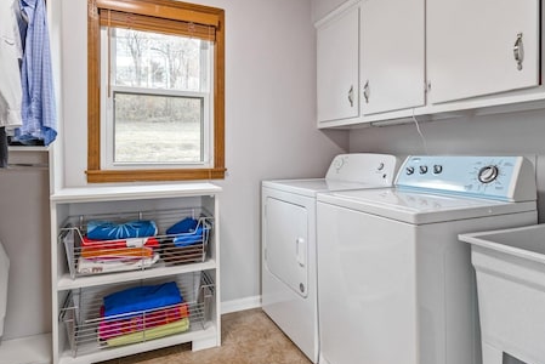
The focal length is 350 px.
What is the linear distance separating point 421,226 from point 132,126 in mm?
1927

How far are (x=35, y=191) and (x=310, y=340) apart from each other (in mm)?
1749

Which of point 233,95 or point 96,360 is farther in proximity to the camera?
point 233,95

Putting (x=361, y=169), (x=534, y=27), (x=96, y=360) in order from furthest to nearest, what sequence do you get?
(x=361, y=169), (x=96, y=360), (x=534, y=27)

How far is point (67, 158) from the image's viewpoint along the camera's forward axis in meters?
2.17

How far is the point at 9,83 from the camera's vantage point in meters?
1.57

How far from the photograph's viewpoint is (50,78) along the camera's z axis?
67.7 inches

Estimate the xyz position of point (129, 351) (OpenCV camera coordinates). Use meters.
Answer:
(-0.75, 0.89, 2.00)

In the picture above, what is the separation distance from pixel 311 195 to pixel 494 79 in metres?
0.99

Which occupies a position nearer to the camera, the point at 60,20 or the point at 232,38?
the point at 60,20

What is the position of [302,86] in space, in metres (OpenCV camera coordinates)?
(0.24, -0.75, 2.72)

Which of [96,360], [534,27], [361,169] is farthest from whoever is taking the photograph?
[361,169]

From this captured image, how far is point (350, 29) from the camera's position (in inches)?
88.4

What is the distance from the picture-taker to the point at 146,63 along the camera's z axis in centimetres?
238

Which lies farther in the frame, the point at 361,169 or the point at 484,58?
the point at 361,169

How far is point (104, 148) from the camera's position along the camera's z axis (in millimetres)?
2292

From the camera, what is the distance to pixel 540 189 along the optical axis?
1.51 metres

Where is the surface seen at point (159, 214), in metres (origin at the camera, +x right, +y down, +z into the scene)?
(-0.73, 0.20, 2.38)

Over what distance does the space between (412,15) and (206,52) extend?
4.65 ft

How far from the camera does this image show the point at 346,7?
2256mm

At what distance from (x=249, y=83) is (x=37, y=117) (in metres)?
1.33

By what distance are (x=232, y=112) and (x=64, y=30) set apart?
1.10 meters

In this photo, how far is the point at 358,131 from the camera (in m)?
2.76
